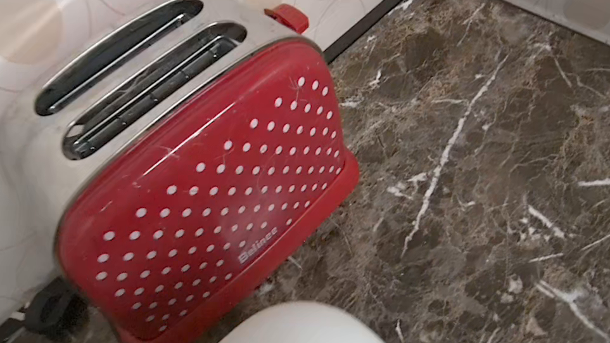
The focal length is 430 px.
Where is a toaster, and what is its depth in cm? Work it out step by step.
Position in the image: (180, 161)
Endpoints: (54, 255), (327, 67)
Size in pixels = sqrt((327 - 54)^2 + (255 - 67)^2) = 331 px
Real size: about 22.7 cm
Distance = focal length * real size / size in pixels = 430 * 22.7 / 331 = 29.5 cm
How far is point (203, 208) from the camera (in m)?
0.308
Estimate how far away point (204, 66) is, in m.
0.297
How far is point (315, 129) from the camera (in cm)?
35.0
